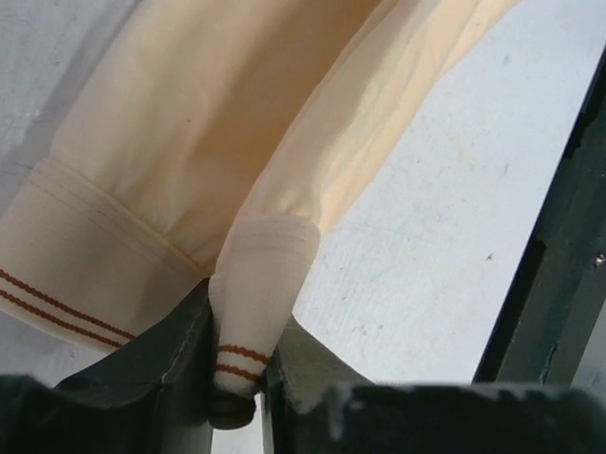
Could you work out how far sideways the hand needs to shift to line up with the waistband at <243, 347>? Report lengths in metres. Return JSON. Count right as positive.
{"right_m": 0.003}
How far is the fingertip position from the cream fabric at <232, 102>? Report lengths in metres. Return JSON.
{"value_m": 0.059}
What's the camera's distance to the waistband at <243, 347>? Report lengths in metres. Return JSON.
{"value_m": 0.106}
